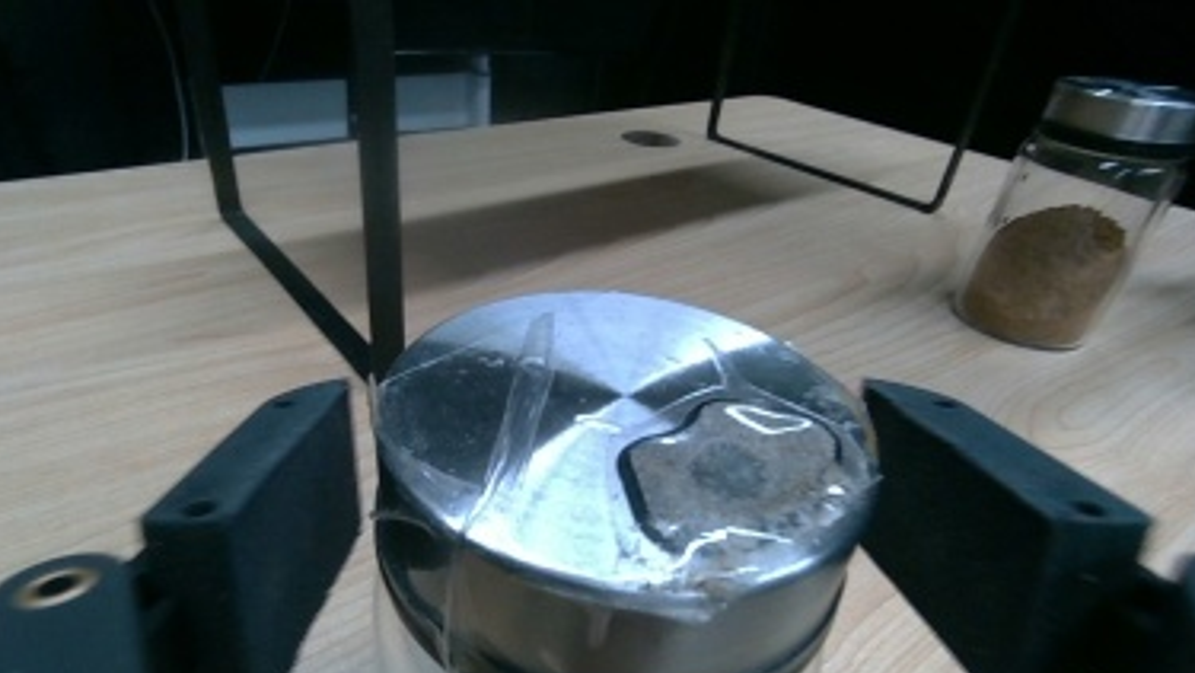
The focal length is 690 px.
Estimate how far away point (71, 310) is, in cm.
27.1
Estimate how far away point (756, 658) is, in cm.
6.7
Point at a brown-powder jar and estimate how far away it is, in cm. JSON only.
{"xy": [1110, 148], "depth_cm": 25.2}
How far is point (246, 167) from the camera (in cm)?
38.9
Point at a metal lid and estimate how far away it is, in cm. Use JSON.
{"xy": [1132, 113], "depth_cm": 24.5}
